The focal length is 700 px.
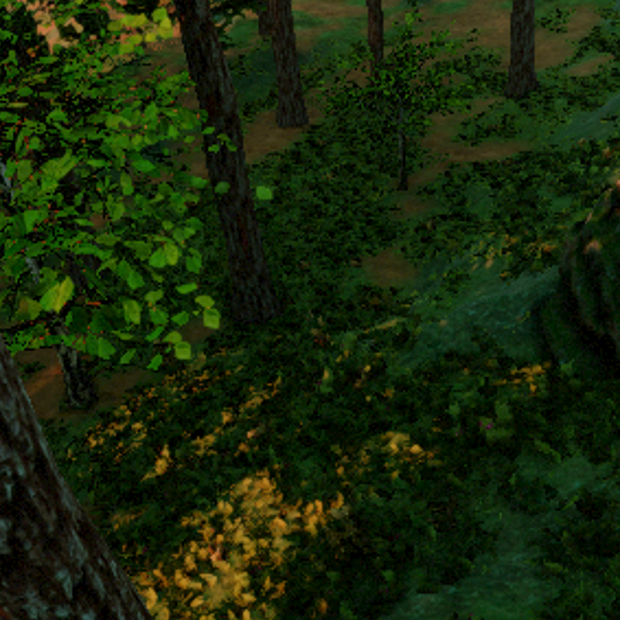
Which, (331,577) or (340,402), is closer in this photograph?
(331,577)

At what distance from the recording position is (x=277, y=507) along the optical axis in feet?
38.8

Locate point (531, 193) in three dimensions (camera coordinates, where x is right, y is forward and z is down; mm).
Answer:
(5838, 20350, -3195)

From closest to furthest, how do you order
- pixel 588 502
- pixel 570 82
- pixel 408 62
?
pixel 588 502 → pixel 408 62 → pixel 570 82

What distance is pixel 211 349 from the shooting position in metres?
17.4

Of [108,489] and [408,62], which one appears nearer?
[108,489]

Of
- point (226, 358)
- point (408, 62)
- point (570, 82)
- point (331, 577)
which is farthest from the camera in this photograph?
point (570, 82)

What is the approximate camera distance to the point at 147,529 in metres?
12.5

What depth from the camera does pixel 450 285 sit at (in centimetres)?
1635

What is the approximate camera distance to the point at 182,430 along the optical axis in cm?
1435

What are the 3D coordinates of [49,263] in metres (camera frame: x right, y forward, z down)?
(-8.82, 22.44, -1.55)

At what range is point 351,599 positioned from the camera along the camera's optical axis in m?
10.0

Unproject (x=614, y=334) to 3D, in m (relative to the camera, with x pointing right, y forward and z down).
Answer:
(4.48, 11.52, 0.35)

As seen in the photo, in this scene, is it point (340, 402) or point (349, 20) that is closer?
point (340, 402)

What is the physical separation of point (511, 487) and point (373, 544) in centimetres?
206

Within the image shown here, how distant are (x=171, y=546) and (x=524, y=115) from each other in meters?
20.8

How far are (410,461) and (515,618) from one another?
11.0ft

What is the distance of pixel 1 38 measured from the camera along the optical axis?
15020mm

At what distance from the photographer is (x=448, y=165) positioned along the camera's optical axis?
24.8 m

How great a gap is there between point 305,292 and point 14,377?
16.0m

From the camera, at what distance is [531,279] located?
14.4 metres

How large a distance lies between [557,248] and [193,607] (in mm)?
10192

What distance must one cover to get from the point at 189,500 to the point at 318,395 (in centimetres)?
320
